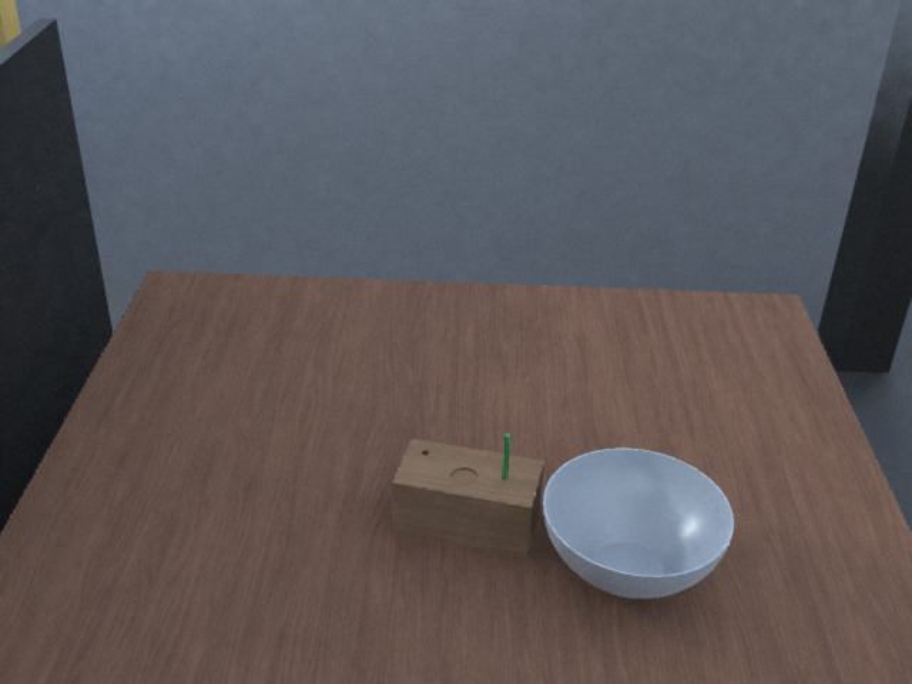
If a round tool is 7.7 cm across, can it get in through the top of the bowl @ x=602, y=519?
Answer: yep
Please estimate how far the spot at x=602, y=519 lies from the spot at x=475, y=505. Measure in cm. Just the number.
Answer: 13.0
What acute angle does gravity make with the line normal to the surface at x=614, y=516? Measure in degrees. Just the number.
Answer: 43
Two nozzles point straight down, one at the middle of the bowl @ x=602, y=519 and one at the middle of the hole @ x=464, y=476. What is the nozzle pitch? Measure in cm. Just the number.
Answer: 16.3
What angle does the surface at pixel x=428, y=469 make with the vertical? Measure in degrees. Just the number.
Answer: 90
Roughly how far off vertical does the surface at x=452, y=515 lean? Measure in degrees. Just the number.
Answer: 0
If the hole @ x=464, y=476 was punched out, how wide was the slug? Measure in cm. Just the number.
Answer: 2.6
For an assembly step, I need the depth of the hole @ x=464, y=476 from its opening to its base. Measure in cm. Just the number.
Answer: 0.3
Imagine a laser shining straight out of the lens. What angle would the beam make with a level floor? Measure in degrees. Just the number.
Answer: 33
